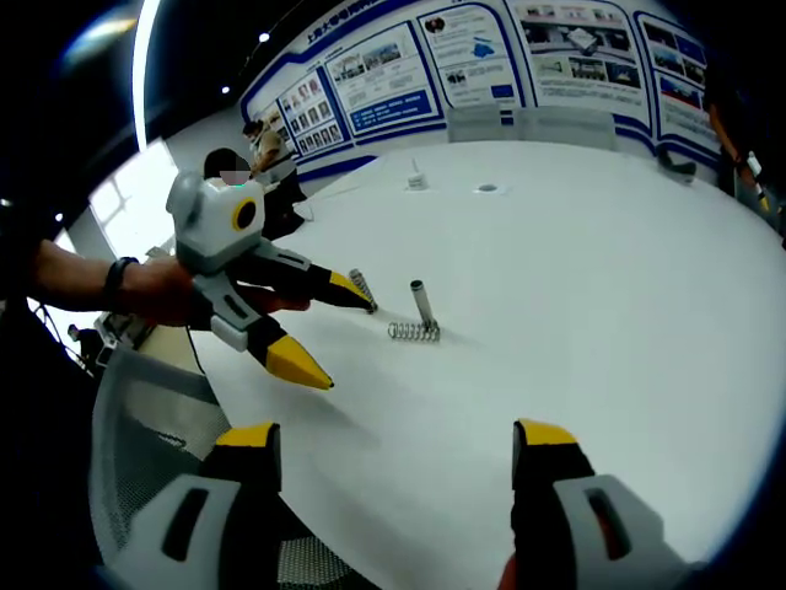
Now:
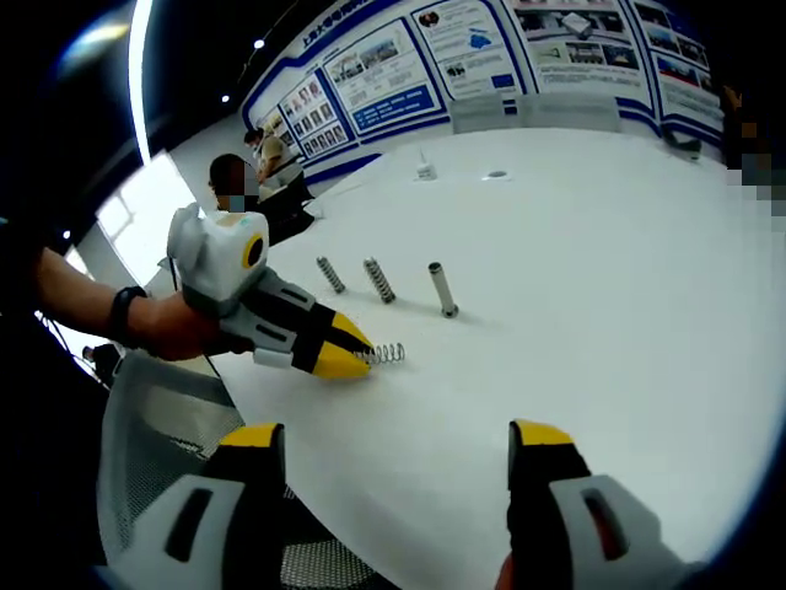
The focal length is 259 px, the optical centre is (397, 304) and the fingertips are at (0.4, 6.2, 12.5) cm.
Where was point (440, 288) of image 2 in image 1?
[421, 305]
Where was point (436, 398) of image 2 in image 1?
[418, 410]
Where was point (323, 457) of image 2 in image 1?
[315, 461]
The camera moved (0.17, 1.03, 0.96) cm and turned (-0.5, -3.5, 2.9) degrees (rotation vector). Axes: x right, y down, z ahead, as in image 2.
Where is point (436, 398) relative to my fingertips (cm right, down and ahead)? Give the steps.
In image 1: (418, 410)
Lens distortion: small
Corrected for the turn = (418, 410) rotated by (0.5, 3.5, -2.9) degrees = (439, 407)
Disparity in y = 407 - 398 = 9 px, too small to triangulate
Depth by eye ≈ 19.1 cm
Right of the camera ≈ 3.0 cm
Down from the camera ≈ 7.3 cm
Offset = (right, down, depth) - fingertips = (3.0, 7.3, 19.1) - (0.4, 6.2, 12.5) = (2.6, 1.1, 6.6) cm
Between the fingers? no
